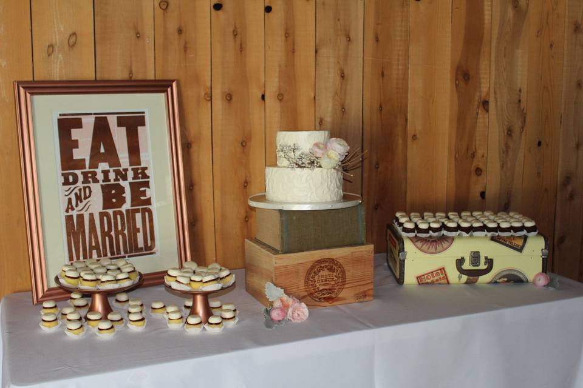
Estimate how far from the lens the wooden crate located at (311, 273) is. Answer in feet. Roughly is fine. 7 ft.
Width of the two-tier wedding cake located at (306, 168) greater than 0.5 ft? Yes.
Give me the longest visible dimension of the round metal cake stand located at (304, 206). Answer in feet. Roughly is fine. 1 ft.
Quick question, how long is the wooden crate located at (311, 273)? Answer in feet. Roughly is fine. 1 ft.
